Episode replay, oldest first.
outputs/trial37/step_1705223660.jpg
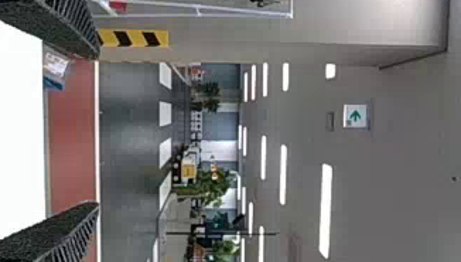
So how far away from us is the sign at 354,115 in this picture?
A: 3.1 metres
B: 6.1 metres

A

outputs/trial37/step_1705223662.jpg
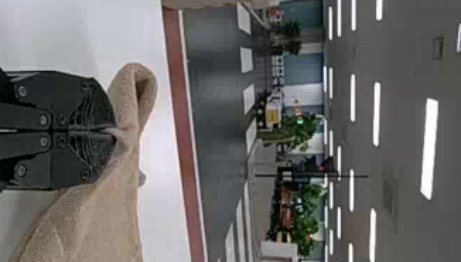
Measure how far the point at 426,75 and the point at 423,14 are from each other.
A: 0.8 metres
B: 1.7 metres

A

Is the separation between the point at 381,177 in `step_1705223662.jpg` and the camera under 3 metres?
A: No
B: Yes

A

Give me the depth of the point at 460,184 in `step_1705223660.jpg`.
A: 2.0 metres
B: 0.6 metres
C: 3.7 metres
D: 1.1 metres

A

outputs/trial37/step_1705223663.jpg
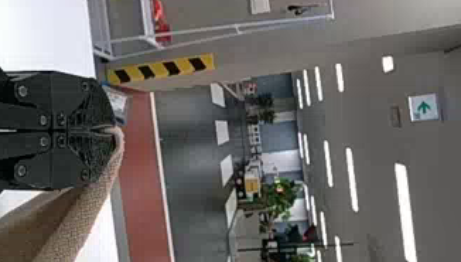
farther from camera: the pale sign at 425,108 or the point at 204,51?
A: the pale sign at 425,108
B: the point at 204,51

A

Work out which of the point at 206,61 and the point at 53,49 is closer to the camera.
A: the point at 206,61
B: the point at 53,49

B

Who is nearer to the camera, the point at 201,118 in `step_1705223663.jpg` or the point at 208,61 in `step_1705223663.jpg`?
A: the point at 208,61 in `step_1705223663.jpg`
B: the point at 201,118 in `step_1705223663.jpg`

A

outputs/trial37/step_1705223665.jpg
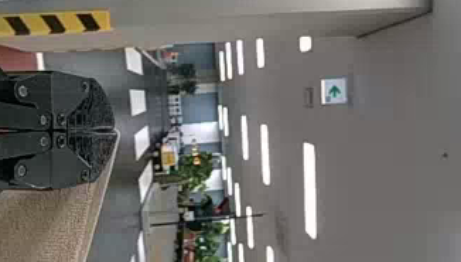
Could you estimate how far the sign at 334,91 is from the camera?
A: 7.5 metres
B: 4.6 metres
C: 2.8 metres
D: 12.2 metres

C

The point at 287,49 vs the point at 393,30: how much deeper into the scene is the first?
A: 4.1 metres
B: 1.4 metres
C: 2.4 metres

C

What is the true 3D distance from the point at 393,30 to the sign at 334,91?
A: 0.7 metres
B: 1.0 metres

A

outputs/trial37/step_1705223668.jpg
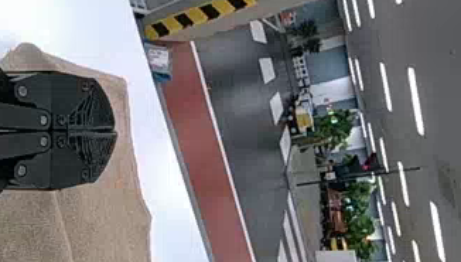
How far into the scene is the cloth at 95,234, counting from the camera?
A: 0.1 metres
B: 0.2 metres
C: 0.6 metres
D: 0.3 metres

D

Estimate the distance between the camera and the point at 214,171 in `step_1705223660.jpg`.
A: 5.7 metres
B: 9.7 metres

B

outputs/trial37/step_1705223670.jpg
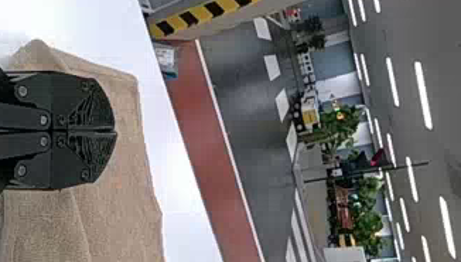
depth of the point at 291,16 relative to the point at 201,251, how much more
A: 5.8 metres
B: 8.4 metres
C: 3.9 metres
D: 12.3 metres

D

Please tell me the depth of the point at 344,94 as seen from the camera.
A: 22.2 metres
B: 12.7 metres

B

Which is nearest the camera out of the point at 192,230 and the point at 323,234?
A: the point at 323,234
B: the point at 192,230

B

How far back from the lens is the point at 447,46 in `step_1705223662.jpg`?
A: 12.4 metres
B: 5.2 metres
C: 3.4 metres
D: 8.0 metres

C

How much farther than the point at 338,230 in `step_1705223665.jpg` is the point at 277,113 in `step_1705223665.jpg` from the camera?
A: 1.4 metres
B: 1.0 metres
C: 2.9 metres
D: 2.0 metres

D

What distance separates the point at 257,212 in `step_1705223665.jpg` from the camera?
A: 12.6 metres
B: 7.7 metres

B

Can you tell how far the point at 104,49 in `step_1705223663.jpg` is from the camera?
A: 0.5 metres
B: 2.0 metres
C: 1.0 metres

B

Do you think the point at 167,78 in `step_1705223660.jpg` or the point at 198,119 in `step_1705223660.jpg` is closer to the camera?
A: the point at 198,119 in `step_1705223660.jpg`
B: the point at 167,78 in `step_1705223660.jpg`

B

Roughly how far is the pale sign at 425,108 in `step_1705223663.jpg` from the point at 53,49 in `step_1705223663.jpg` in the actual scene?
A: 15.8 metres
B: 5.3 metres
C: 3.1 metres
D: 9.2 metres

C

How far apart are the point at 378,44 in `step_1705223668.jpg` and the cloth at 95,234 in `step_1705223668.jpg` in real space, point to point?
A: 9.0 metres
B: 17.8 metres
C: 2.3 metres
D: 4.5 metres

A

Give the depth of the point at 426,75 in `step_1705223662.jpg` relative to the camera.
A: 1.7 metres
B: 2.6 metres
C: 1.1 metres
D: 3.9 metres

D

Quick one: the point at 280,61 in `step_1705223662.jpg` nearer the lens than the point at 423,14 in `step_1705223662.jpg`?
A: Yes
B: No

B

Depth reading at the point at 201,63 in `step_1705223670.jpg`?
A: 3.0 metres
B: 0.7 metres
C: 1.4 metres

A

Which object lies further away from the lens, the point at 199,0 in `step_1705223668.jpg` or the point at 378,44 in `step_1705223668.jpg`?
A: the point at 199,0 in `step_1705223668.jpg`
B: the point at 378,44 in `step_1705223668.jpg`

B

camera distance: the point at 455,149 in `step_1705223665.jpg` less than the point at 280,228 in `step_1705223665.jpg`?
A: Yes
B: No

A

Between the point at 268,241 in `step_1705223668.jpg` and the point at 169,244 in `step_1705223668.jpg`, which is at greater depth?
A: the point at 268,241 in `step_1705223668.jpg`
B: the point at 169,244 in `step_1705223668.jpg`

A

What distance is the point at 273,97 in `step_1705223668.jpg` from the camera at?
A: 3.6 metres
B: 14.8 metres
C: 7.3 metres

C

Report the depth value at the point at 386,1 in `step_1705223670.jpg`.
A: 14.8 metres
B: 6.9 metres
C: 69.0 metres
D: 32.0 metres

B

